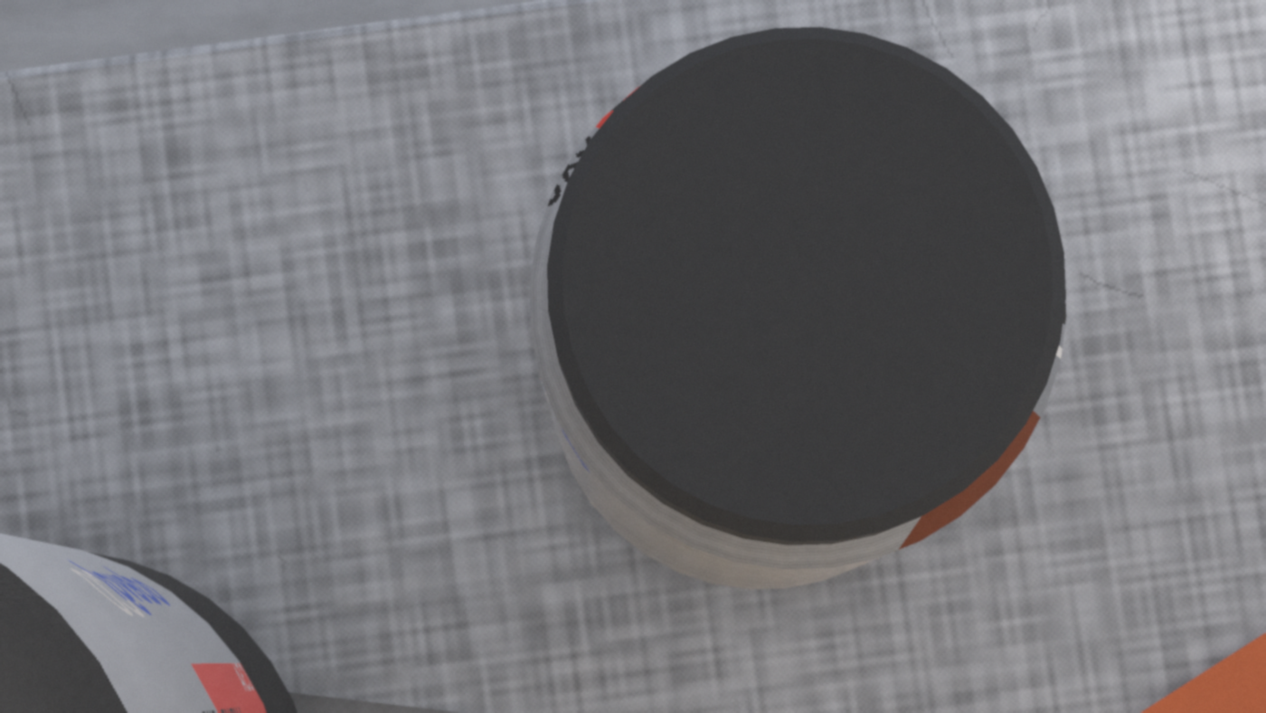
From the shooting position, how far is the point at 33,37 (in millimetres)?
909

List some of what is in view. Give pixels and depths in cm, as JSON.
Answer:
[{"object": "jar", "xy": [796, 306], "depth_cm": 34.9}]

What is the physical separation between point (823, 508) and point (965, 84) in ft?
0.19

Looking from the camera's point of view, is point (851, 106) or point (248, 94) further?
point (248, 94)

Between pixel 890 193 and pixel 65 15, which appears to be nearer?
pixel 890 193

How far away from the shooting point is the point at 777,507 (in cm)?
34.7

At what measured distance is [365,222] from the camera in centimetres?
48.0

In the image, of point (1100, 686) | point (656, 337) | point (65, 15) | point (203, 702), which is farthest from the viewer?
point (65, 15)

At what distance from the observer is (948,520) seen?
0.37m

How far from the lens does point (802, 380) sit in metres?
0.35

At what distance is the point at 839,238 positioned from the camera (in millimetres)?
350

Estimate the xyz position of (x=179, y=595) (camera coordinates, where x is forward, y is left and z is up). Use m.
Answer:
(0.438, 0.072, -0.038)

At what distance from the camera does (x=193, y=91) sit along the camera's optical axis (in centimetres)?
48.2

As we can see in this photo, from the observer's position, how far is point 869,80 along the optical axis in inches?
13.88

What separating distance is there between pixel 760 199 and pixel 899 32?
0.14 meters

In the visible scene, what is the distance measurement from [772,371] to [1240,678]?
158 mm

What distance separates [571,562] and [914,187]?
0.468ft

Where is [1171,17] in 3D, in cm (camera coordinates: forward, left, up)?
(48.4, -9.4, 5.9)
